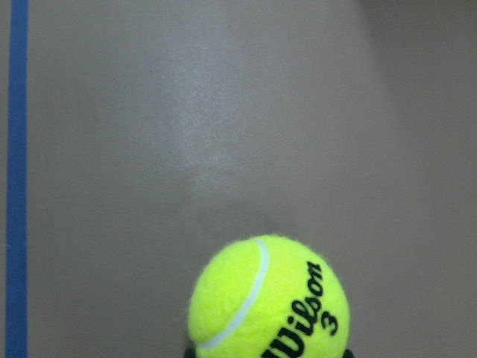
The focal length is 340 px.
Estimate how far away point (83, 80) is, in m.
0.232
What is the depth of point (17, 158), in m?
0.210
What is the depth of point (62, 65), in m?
0.234
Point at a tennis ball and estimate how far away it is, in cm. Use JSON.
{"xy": [269, 298], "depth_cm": 12.2}
